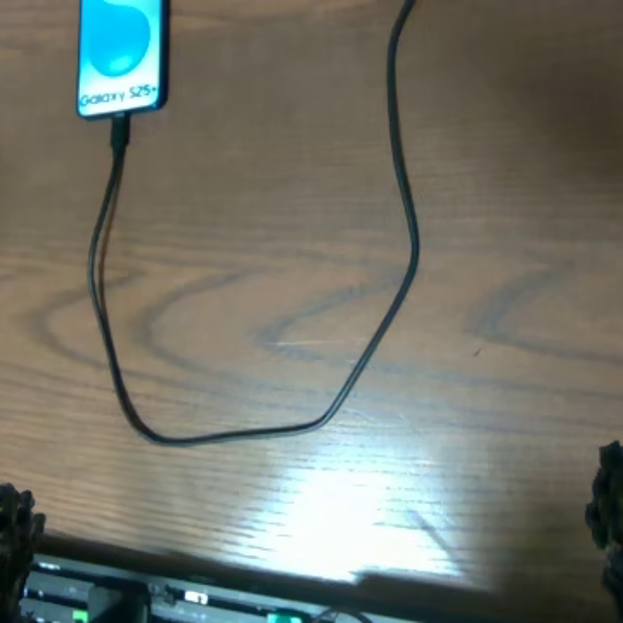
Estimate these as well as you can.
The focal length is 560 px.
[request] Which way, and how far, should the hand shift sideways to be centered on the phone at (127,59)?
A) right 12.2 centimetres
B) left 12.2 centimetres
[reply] B) left 12.2 centimetres
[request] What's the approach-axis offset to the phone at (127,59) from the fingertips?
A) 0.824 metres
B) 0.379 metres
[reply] B) 0.379 metres
